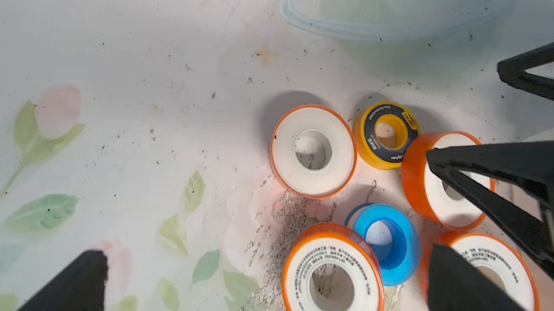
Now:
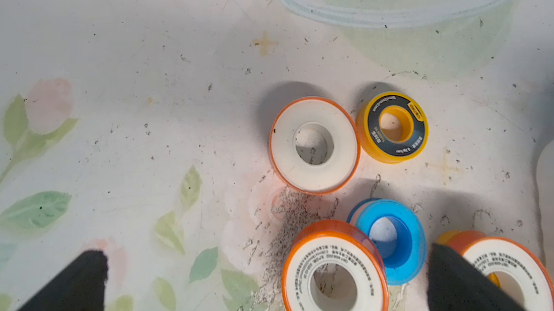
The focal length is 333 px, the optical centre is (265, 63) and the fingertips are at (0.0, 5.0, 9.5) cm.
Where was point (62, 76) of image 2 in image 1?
[71, 83]
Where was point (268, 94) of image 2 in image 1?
[269, 102]
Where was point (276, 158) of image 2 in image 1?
[276, 164]
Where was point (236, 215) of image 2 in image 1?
[238, 219]
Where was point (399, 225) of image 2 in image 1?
[394, 229]
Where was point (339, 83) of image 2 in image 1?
[336, 93]
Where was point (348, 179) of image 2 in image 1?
[345, 184]
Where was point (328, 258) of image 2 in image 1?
[326, 258]
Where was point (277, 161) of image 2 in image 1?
[277, 166]
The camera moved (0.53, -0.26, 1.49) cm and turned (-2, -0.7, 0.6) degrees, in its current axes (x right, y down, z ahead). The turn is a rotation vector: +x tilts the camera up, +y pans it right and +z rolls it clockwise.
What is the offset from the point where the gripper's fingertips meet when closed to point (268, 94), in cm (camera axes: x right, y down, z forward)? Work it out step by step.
In image 1: (269, 102)
Lens distortion: small
Corrected for the turn = (269, 102) rotated by (2, 0.7, -0.6) degrees = (273, 90)
Disparity in x = 273 - 268 = 5 px, too small to triangulate
Depth by eye ~ 29.7 cm
Right of the camera ~ 0.3 cm
Down from the camera ~ 2.6 cm
Offset = (right, down, depth) - fingertips = (0.3, 2.6, 29.7) - (0.0, 5.0, 9.5) = (0.3, -2.4, 20.2) cm
Between the fingers? no
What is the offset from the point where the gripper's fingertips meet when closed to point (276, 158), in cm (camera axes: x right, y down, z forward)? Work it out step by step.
In image 1: (276, 164)
Lens distortion: small
Corrected for the turn = (276, 164) rotated by (2, 0.7, -0.6) degrees = (281, 151)
Disparity in y = 151 - 158 = -7 px, too small to triangulate
Depth by eye ~ 26.0 cm
Right of the camera ~ 0.9 cm
Down from the camera ~ 6.9 cm
Offset = (right, down, depth) - fingertips = (0.9, 6.9, 26.0) - (0.0, 5.0, 9.5) = (0.9, 1.9, 16.5) cm
Between the fingers? no
